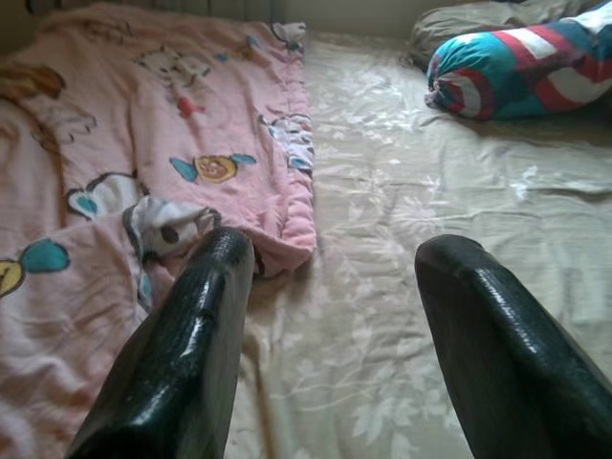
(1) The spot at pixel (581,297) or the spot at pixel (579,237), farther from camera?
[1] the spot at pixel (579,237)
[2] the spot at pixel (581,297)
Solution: [1]
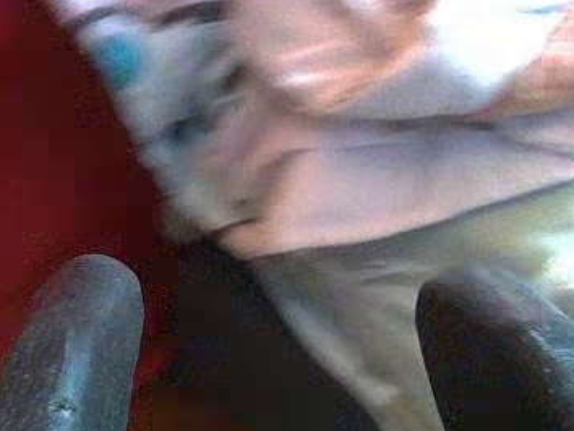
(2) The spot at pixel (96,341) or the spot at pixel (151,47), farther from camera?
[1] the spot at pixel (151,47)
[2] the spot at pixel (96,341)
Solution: [1]
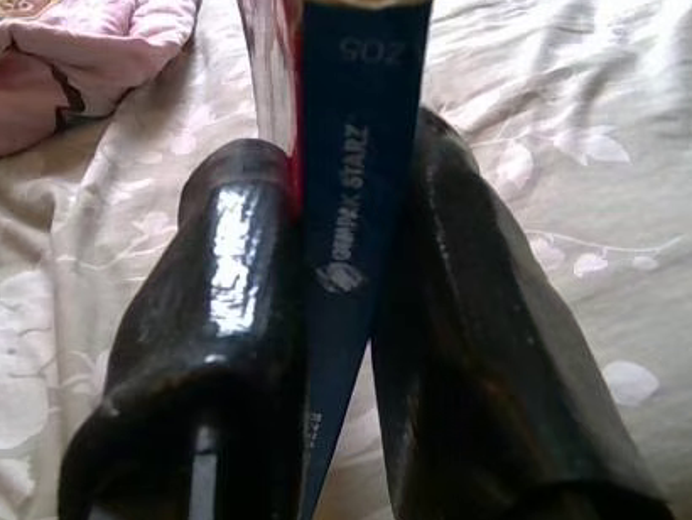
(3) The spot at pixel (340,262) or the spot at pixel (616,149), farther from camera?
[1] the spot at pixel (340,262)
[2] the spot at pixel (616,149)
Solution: [2]
